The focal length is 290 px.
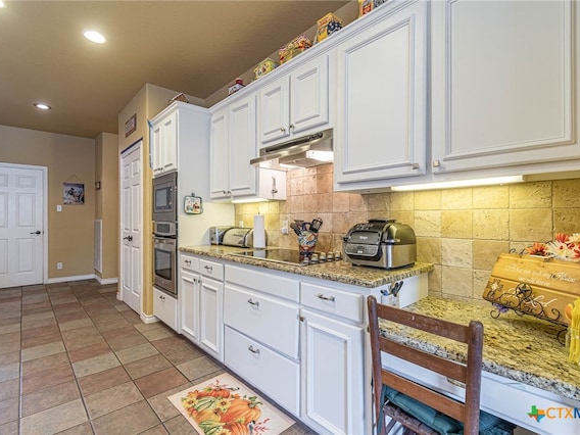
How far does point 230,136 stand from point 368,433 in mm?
2344

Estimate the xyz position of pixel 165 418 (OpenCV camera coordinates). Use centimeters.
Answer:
(-75, 120, 173)

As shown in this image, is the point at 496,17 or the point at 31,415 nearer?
the point at 496,17

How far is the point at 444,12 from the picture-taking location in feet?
4.18

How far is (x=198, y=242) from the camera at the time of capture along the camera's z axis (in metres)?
2.94

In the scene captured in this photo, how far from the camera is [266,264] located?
178cm

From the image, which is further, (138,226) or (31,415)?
(138,226)

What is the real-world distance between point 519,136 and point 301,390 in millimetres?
1570

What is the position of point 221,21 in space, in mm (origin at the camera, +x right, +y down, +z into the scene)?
(-541, -1527, 2254)

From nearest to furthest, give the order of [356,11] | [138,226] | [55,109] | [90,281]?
1. [356,11]
2. [138,226]
3. [55,109]
4. [90,281]

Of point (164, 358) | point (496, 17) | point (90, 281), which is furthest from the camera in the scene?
point (90, 281)

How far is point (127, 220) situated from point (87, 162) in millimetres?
2763

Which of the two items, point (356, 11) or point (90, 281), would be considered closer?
point (356, 11)

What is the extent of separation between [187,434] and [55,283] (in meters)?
5.22

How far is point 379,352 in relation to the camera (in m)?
1.08

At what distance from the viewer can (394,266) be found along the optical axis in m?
1.48

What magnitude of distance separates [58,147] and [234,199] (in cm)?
478

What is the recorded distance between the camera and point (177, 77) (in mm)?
3129

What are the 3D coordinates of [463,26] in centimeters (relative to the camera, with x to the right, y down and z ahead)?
(73, -81, 122)

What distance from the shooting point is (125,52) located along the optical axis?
2.67 m

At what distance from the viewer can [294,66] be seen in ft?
6.53

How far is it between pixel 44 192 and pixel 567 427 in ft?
22.7

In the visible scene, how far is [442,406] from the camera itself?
922 millimetres
